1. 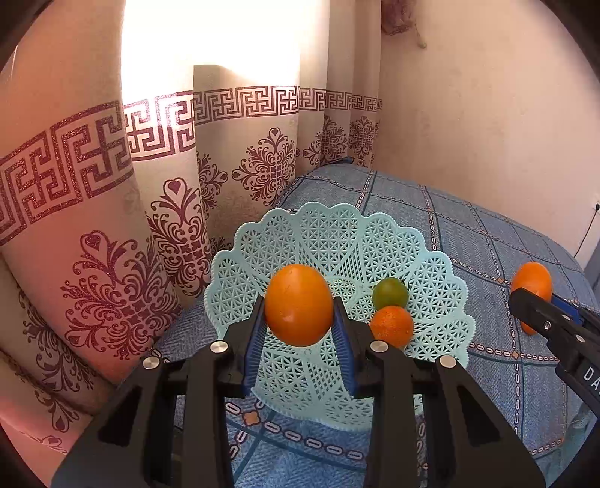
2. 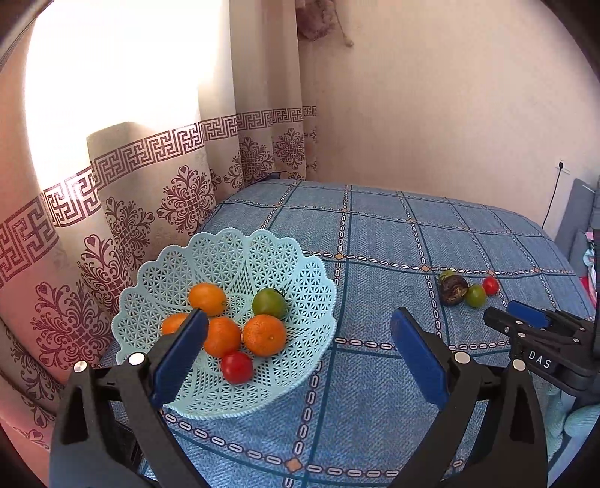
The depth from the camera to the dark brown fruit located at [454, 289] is 22.2 cm.
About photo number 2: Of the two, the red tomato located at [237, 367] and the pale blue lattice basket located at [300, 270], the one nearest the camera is the red tomato.
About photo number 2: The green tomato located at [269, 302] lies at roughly 21.9 cm from the camera.
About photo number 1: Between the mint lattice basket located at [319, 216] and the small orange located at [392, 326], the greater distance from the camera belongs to the mint lattice basket.
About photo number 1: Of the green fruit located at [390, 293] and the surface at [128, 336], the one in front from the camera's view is the surface at [128, 336].
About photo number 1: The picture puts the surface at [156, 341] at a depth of 16.8 cm.
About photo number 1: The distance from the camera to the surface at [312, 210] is 24.5 cm.
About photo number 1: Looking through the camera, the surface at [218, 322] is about 14.0 cm away.
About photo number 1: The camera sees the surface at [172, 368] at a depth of 6.7 cm.
